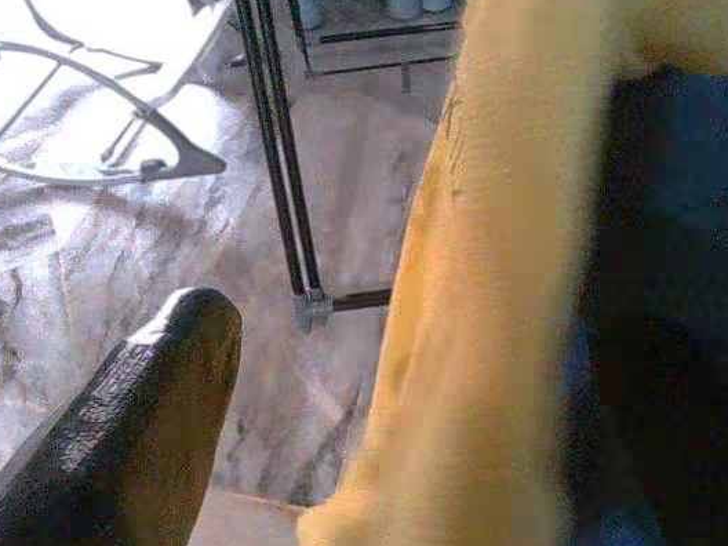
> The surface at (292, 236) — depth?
~29.3 in
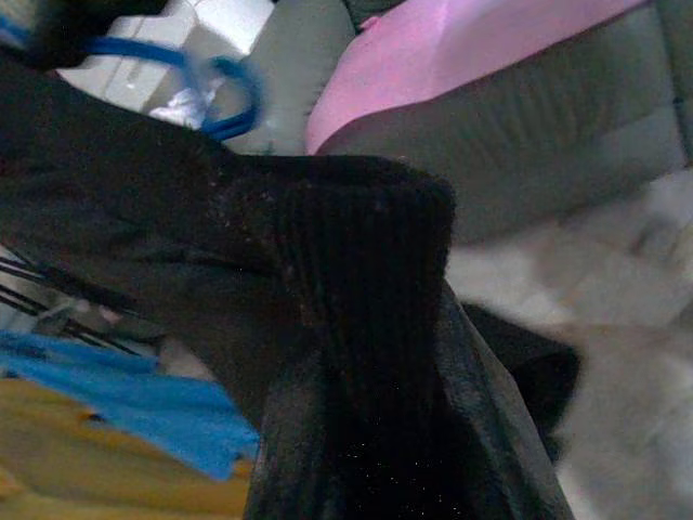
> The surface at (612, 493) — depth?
~24.7 in
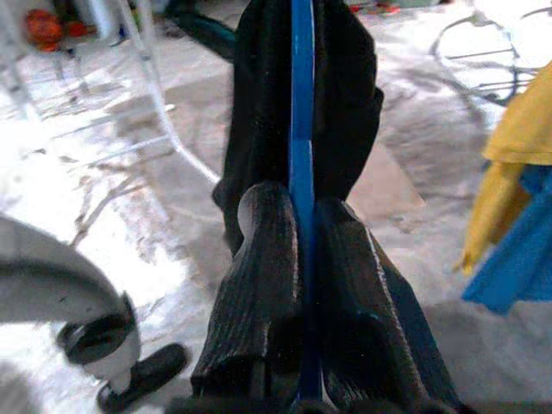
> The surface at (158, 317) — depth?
~32.2 in
